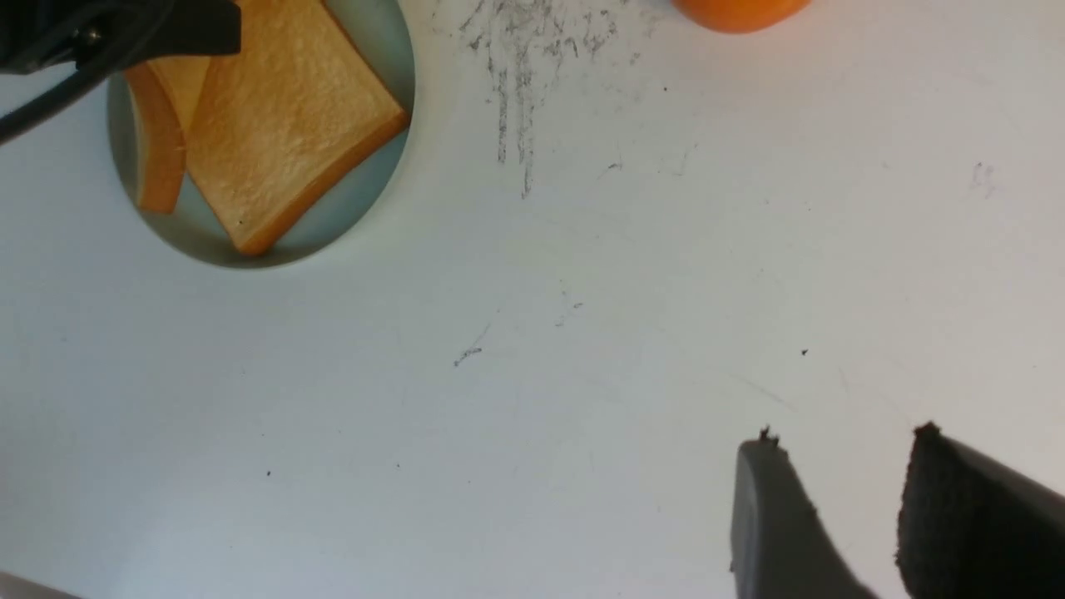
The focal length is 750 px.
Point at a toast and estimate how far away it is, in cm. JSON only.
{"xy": [301, 113], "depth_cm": 39.1}
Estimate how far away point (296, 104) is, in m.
0.39
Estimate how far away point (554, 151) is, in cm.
38.4
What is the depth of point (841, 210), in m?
0.35
